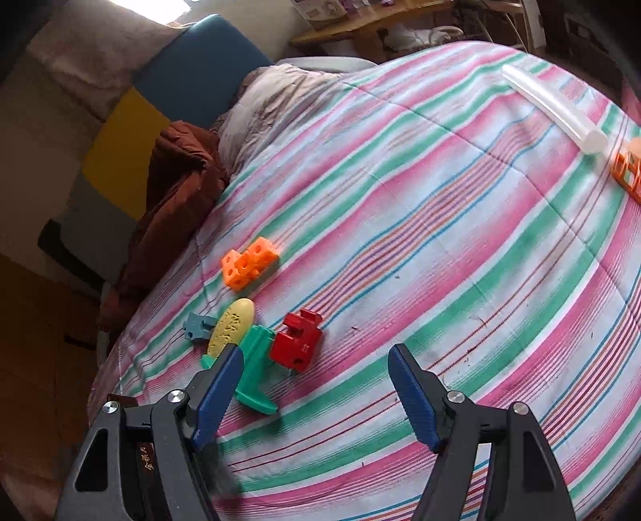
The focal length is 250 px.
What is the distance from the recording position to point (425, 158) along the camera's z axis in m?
0.193

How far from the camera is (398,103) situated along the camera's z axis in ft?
0.769

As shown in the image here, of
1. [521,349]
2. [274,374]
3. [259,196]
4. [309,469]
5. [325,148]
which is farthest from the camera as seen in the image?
[259,196]

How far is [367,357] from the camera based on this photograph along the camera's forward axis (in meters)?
0.164

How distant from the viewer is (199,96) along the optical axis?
56.5 cm

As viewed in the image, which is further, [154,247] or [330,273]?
[154,247]

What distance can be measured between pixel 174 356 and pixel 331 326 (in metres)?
0.231

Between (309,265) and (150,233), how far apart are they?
0.931ft

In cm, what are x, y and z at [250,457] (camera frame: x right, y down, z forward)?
(-5.9, 16.2, 17.7)

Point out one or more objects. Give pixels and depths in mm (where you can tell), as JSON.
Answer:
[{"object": "red block", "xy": [299, 345], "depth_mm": 172}, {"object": "clear tube", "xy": [557, 108]}, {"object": "orange block", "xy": [248, 263], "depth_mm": 236}]

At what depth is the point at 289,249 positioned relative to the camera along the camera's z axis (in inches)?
9.43

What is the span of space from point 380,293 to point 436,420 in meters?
0.120

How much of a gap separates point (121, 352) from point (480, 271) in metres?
0.626

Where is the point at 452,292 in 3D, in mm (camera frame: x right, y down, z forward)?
(93, 9, 148)

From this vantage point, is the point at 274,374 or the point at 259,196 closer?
the point at 274,374

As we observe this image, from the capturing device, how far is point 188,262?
33.8cm

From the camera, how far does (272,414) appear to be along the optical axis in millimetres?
183

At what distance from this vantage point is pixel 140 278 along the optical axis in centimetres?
35.9
